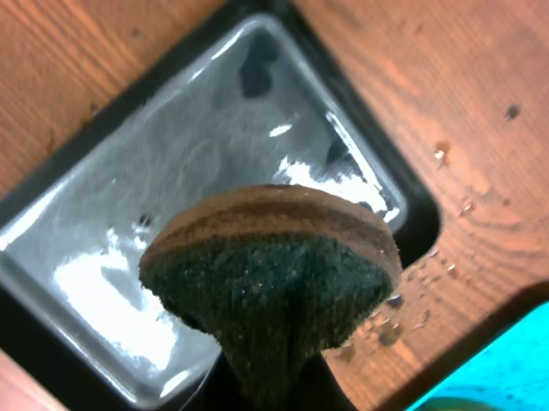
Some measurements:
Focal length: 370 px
hey which is further back, point (344,351) or point (371,82)
Answer: Point (344,351).
How far does the camera sit from point (418,312)? Measure in cm.
Answer: 28.2 cm.
Depth reading at point (474,308)? Measure in cm.
Answer: 28.3 cm.
What's the length of the vector from point (371,82) to point (418,312)? Measure in cm.
Answer: 17.2 cm.
Say whether point (500,182) is located less than 10 cm from the camera that shot this. Write 1 for yes and 0 for no.
Answer: 0
